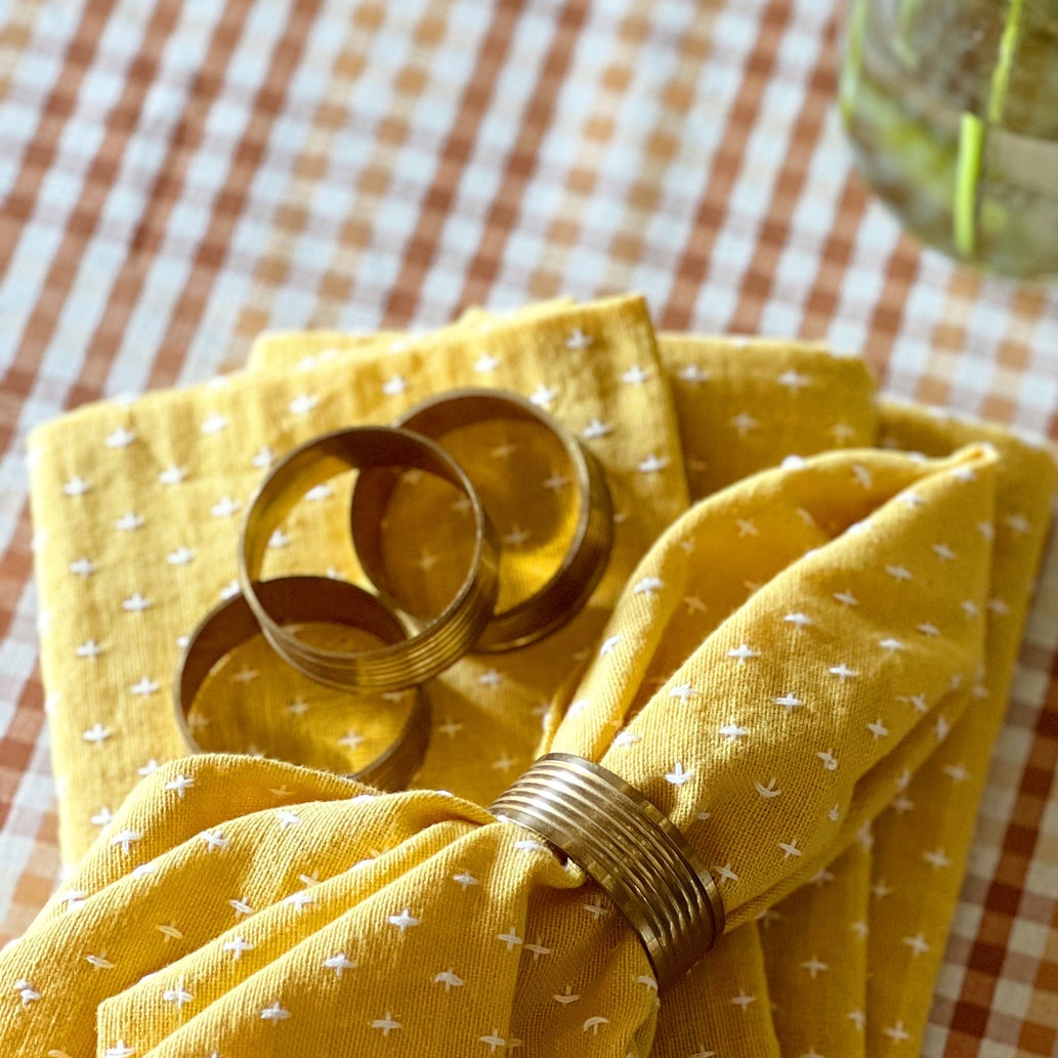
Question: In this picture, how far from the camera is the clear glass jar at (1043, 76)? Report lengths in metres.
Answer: Roughly 0.622 m.

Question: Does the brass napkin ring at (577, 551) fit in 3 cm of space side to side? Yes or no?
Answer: No

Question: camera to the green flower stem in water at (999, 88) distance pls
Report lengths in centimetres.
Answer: That's 62.6 cm.

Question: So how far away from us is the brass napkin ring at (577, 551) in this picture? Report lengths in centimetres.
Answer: Its depth is about 60.1 cm.

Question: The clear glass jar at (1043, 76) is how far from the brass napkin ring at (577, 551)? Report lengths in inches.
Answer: 5.4 in

